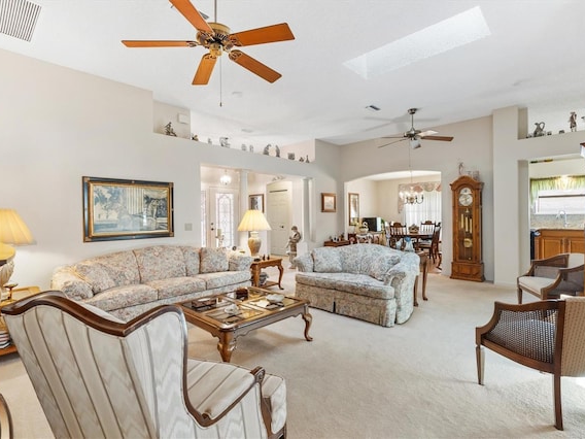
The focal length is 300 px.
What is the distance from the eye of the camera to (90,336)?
891 millimetres

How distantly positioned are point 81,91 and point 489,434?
17.3 feet

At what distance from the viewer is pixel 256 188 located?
9.12m

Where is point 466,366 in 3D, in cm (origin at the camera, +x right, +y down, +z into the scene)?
(150, 127, 251)

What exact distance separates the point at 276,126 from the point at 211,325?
4536 mm

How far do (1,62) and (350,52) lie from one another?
3.83 metres

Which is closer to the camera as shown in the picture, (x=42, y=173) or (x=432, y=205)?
(x=42, y=173)

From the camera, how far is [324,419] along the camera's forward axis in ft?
6.28

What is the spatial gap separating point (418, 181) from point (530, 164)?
306 cm

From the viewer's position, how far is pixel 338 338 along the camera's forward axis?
316 cm

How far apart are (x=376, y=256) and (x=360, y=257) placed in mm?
235

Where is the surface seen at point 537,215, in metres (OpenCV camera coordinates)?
(6.53, -0.10, 7.71)

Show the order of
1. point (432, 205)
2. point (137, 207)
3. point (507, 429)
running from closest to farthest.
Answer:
1. point (507, 429)
2. point (137, 207)
3. point (432, 205)

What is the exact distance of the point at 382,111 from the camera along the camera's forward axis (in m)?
5.23

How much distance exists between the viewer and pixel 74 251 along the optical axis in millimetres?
3779

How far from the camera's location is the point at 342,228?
313 inches

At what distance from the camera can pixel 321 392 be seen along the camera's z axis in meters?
2.21

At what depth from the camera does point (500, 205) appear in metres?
5.24

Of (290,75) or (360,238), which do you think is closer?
(290,75)

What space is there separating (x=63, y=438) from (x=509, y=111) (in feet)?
22.1

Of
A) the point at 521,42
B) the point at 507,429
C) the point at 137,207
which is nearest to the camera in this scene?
the point at 507,429

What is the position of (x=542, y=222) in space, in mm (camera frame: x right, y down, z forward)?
(6580, 69, 7606)

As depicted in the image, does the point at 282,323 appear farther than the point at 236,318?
Yes
